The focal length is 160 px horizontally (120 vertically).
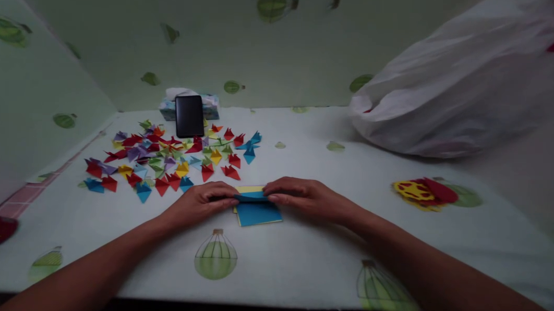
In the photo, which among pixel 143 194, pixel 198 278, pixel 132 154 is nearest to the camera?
pixel 198 278

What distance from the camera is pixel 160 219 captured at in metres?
0.184

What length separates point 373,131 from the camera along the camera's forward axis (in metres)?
0.466

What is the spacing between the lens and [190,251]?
200 millimetres

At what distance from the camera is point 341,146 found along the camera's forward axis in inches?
18.57

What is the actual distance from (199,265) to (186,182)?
187mm

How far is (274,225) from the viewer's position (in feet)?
0.856

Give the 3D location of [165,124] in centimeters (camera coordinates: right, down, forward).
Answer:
(-36.2, -13.8, 47.5)

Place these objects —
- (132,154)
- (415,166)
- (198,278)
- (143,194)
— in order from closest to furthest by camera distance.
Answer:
1. (198,278)
2. (143,194)
3. (132,154)
4. (415,166)

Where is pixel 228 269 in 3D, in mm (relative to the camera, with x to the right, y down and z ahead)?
(-65, 212, 196)

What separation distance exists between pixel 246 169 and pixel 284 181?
4.39 inches

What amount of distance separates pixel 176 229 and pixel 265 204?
153 millimetres

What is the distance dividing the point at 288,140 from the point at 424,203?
0.997 ft

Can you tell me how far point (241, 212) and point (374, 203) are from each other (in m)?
0.245

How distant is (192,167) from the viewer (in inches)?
13.21

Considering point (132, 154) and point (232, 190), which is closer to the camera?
point (232, 190)

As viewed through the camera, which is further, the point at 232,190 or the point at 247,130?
the point at 247,130

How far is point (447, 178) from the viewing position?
0.423 metres

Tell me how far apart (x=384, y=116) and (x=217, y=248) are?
1.487 feet

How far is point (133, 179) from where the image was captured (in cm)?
28.0

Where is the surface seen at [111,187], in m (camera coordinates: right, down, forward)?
(-0.343, 0.085, 0.257)

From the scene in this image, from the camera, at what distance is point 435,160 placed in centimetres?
45.9
